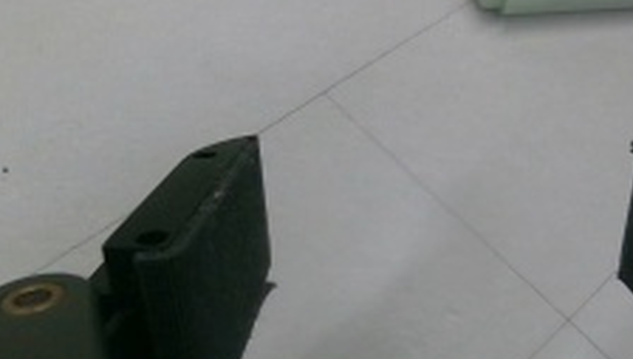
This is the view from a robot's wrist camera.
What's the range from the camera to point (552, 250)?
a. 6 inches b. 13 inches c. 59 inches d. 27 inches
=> a.
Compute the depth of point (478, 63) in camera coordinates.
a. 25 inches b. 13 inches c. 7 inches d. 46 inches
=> c.
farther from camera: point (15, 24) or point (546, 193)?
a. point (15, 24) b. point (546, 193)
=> a.
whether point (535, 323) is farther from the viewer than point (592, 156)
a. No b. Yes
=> a.
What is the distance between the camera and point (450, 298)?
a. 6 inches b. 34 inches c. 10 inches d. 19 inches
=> a.
